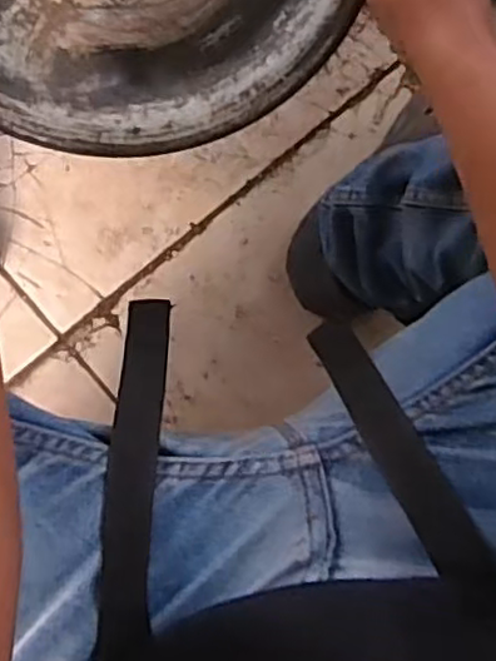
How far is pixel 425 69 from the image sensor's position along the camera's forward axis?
34.6cm

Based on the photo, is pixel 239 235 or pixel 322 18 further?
pixel 239 235

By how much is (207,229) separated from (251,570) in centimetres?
38.1

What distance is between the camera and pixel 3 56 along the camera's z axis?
386 mm

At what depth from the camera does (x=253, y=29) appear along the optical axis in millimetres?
409

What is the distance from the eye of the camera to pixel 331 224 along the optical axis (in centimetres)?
61.2

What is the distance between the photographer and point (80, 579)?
1.299 feet

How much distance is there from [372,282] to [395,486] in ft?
0.795

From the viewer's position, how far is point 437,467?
15.85 inches

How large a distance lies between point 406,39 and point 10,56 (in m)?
0.198

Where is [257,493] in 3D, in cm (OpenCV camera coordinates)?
(0.5, 7.7, 41.5)

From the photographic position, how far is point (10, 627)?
343mm

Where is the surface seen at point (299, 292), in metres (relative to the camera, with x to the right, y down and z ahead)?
(0.046, -0.037, 0.703)

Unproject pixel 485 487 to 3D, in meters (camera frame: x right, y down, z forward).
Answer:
(0.114, 0.072, 0.397)

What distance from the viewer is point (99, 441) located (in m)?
0.419

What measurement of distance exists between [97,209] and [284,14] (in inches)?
13.86

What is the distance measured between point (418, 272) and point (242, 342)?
0.773 ft

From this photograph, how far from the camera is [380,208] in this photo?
1.941 ft

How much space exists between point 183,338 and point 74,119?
37.4 centimetres
